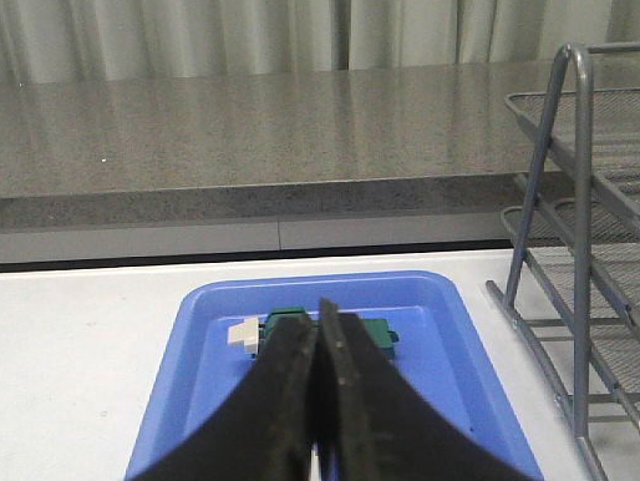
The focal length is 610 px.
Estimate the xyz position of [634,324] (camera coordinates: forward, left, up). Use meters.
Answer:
(0.361, -0.182, -0.048)

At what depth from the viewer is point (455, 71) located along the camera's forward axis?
1.18 meters

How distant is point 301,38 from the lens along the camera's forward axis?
1.25 m

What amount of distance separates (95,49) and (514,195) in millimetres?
935

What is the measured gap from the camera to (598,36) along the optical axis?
1.23 m

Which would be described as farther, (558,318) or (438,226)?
(438,226)

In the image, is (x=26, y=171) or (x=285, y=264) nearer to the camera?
(x=285, y=264)

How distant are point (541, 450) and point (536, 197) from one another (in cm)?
19.4

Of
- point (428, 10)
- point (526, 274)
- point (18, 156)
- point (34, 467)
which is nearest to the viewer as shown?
point (34, 467)

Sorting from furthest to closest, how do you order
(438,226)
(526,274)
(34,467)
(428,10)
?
(428,10), (438,226), (526,274), (34,467)

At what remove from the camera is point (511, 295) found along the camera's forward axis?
0.58 meters

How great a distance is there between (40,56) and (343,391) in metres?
1.31

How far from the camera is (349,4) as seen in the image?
122.7cm

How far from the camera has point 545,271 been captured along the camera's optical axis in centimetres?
51.9

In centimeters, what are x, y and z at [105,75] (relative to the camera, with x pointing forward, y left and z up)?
(124.4, 44.1, 33.9)

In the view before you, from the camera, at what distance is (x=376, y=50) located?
1.27 metres

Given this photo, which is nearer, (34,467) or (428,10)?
(34,467)

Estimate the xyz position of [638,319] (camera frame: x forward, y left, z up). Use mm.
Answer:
(354, -181, -45)

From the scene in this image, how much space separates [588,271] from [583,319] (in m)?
0.03

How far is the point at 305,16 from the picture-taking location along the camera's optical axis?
4.020ft

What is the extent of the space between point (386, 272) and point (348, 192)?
0.367 feet

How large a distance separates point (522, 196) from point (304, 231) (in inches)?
9.73

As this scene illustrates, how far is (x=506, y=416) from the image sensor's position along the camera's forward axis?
0.43m
